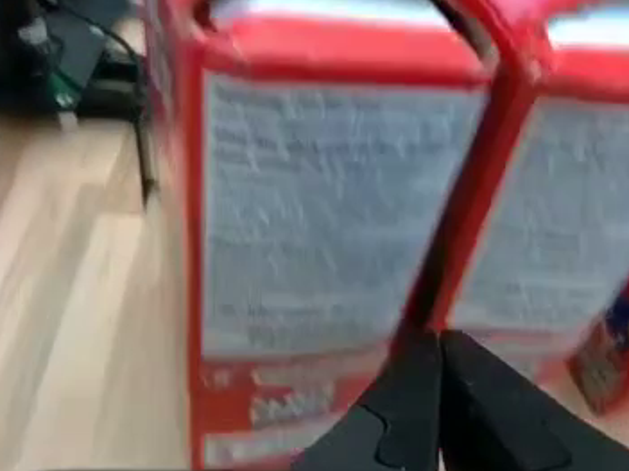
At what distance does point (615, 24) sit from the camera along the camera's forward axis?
77mm

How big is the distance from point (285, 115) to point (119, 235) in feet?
1.156

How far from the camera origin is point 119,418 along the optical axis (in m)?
0.312

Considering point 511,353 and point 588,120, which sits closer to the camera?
point 588,120

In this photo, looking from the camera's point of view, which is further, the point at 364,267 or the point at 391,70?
the point at 364,267

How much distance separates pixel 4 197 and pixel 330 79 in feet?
1.315

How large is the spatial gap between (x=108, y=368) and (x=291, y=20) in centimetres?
30.1

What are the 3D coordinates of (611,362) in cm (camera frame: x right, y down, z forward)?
(9.0, 3.8, 16.5)

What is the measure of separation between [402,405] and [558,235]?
0.044m

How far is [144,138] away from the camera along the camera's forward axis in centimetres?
47.2

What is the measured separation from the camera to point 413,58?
70 mm

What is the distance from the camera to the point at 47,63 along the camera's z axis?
0.476 meters

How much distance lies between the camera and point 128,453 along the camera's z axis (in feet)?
0.981

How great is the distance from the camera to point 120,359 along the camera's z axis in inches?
13.27

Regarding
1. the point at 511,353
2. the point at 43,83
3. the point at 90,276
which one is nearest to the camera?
the point at 511,353

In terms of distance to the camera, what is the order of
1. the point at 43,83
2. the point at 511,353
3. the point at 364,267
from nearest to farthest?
1. the point at 364,267
2. the point at 511,353
3. the point at 43,83

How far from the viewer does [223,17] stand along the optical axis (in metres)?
0.070

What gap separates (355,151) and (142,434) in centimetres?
27.3

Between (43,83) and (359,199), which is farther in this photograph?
(43,83)

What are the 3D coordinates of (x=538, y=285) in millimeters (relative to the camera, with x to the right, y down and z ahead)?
(42, 9, 106)

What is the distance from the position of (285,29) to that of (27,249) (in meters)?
0.362

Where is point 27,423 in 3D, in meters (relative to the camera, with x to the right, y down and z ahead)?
(-0.143, 0.095, 0.306)

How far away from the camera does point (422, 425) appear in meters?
0.067
